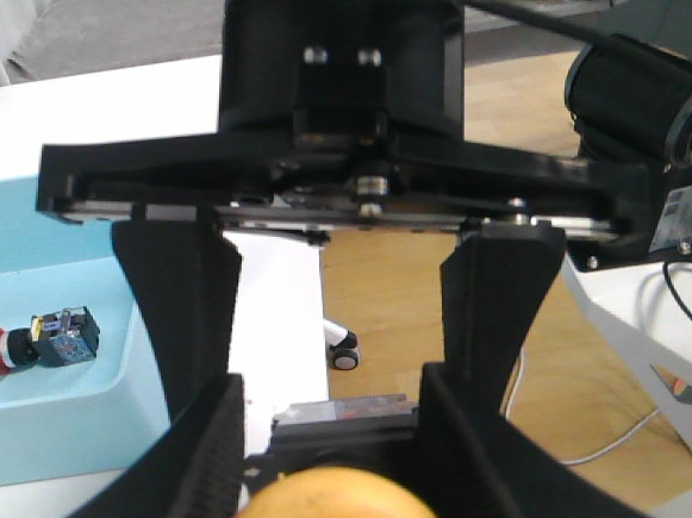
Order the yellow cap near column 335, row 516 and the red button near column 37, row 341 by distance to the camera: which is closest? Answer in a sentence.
The yellow cap is closer to the camera.
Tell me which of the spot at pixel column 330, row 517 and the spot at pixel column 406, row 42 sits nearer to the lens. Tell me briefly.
The spot at pixel column 330, row 517, it seems.
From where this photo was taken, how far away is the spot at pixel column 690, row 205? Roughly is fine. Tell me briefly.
About 39 centimeters from the camera.
